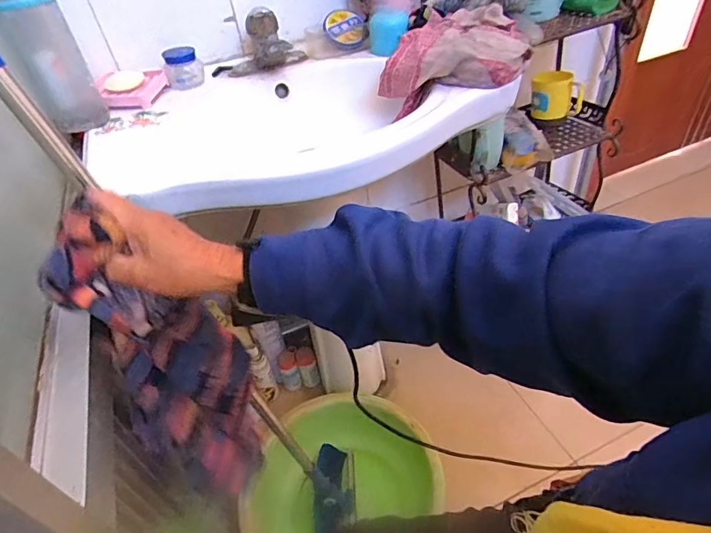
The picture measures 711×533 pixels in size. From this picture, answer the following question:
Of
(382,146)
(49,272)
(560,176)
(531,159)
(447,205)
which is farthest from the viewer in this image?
(560,176)

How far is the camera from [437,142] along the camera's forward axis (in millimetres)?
574

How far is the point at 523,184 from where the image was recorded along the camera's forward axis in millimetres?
1139

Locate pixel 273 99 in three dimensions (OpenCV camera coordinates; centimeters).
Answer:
(-13.5, -27.5, 74.6)

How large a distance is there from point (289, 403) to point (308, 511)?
1.068ft

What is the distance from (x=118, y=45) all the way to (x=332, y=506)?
86.3 cm

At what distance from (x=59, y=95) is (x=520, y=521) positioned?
29.42 inches

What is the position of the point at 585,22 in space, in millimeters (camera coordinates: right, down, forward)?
(411, -436, 811)

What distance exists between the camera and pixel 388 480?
916 millimetres

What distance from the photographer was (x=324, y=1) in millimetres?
827

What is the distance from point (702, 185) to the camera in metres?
1.744

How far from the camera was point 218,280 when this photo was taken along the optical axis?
38.2cm

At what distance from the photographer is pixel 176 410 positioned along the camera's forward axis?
496 mm

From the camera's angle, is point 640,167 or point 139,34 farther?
point 640,167

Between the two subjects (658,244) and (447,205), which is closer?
(658,244)

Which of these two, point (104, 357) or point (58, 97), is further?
point (58, 97)

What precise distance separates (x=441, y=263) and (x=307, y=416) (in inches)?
25.99

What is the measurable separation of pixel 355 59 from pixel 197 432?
0.608 meters

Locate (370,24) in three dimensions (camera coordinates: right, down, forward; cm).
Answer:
(2.5, -40.4, 75.7)

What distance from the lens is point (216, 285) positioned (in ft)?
1.256

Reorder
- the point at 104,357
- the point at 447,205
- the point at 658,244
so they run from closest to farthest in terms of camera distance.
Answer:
the point at 658,244 < the point at 104,357 < the point at 447,205

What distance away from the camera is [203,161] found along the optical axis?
68.7 cm

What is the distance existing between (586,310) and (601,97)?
921 millimetres
